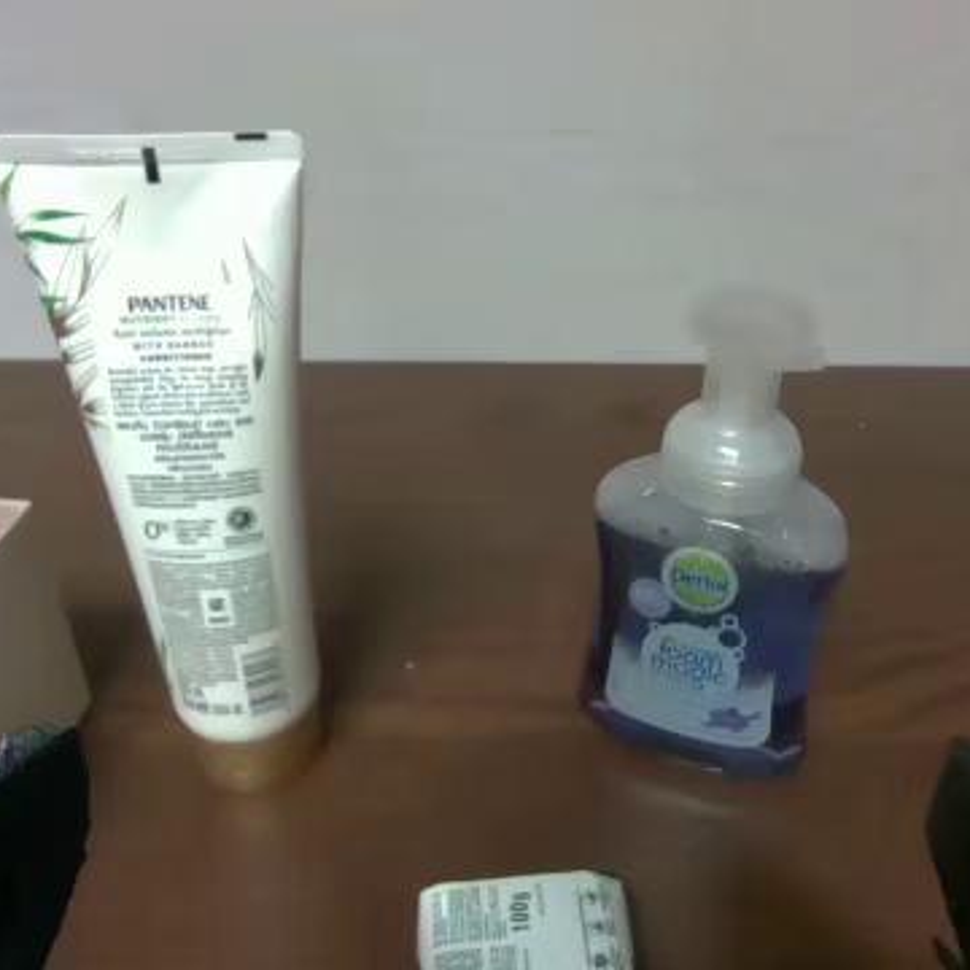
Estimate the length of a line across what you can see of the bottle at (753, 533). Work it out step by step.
Actual size ~ 7.6 cm
Edge pixels: (600, 522), (844, 540)
Apparent size = sqrt((844 - 600)**2 + (540 - 522)**2) = 245 px
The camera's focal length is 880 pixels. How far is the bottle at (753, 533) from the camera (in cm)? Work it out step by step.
Distance from the camera = focal length * actual size / apparent size = 880 * 7.6 / 245 = 27.3 cm
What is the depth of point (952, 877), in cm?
9.0
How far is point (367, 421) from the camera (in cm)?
53.5
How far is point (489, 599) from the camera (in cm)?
39.3
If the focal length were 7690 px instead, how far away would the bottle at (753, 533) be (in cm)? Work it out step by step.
Distance from the camera = focal length * actual size / apparent size = 7690 * 7.6 / 245 = 238.5 cm
